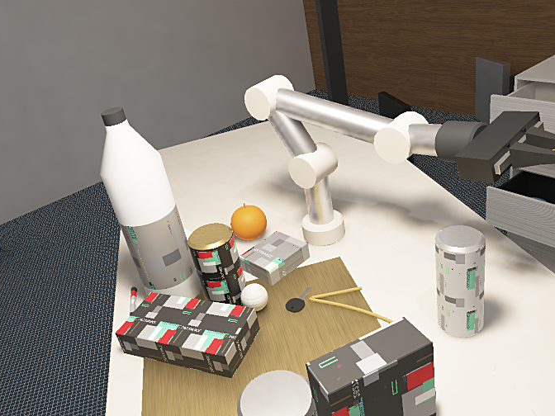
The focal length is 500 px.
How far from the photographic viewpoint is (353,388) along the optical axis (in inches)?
15.05

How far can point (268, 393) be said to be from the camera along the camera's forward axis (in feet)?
1.519

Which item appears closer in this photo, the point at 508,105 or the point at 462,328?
the point at 462,328

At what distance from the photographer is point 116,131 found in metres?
0.656

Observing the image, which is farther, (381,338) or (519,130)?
(519,130)

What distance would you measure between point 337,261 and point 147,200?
1.035ft

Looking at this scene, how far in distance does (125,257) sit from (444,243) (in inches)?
23.34

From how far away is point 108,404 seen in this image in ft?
2.054

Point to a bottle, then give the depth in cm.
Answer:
(146, 210), 68.6 cm

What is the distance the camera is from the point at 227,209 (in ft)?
3.352

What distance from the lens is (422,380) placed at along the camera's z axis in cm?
41.4

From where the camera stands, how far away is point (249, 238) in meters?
0.884

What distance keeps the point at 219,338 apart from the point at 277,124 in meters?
0.342

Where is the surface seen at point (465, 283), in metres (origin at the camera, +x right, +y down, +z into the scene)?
(0.212, 0.086, 0.583)

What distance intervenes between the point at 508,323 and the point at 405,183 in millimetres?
398

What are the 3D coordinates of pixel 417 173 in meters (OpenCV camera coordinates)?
(0.275, -0.068, 1.009)

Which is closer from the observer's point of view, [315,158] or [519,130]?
[519,130]

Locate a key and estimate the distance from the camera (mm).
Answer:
(297,302), 730 mm

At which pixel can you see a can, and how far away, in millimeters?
(217, 263), 694 millimeters

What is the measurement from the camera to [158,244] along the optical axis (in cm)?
71.4
